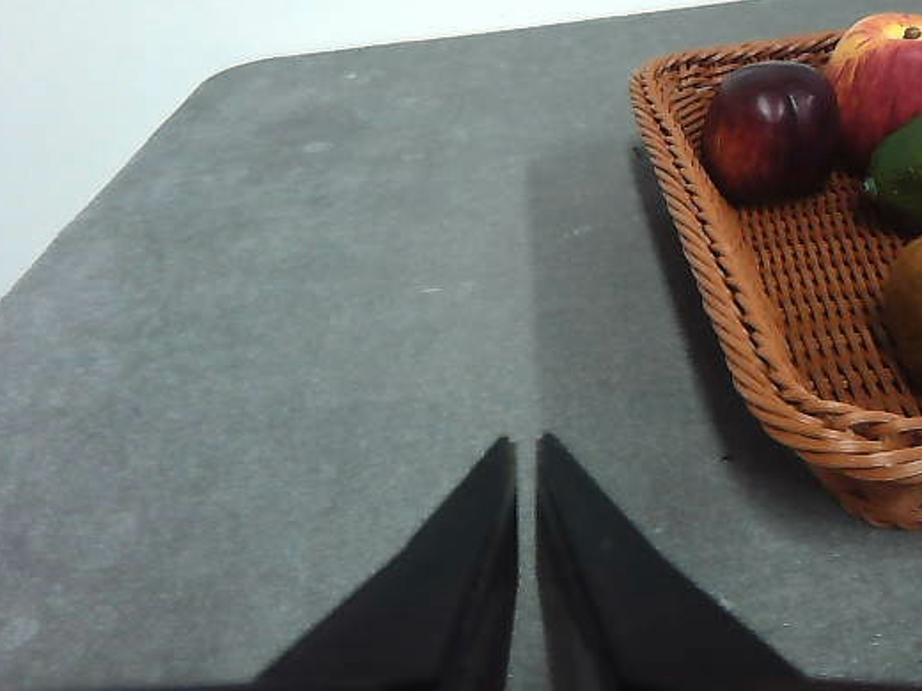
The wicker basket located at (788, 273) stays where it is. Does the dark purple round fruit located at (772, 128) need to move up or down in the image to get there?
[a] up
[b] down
[b]
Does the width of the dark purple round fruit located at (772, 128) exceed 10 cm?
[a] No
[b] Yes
[a]
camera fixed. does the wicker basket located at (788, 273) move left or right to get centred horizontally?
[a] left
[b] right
[a]
